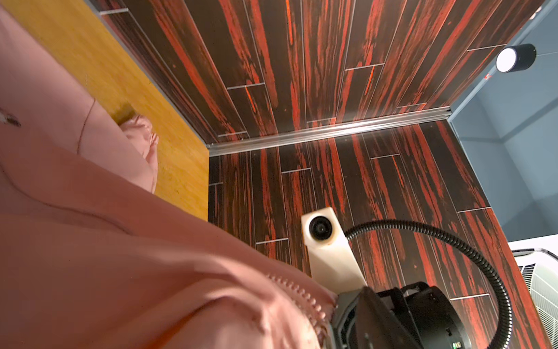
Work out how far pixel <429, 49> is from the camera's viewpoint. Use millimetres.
583 mm.

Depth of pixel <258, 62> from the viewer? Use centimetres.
57.8 cm.

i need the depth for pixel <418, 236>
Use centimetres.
71.8 cm.

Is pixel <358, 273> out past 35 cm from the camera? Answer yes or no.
No.

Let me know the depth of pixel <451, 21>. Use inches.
20.3 in.

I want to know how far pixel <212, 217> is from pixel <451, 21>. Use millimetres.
868 mm.

